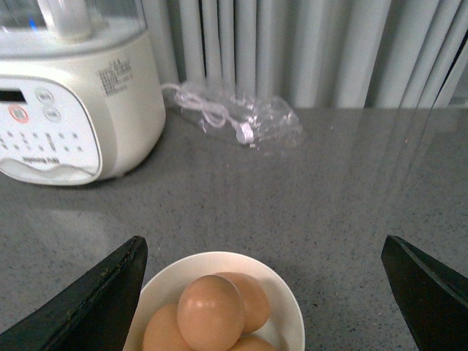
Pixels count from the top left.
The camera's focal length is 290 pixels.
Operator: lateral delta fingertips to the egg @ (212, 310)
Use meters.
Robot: 0.021 m left.
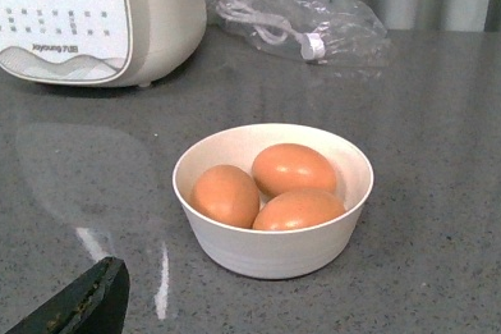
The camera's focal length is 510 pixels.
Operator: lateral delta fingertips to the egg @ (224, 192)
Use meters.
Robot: 0.043 m left.
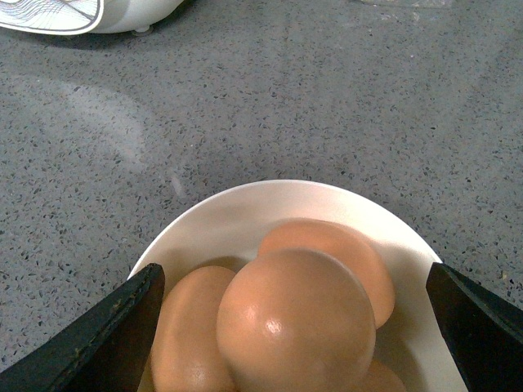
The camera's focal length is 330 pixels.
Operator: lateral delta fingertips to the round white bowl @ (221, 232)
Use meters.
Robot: 0.025 m left.
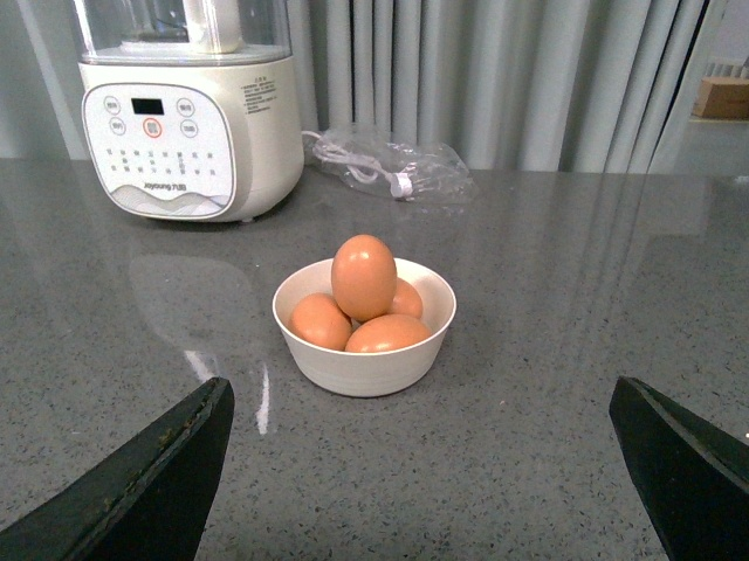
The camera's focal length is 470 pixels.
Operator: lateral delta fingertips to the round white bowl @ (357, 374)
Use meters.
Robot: 0.019 m left.
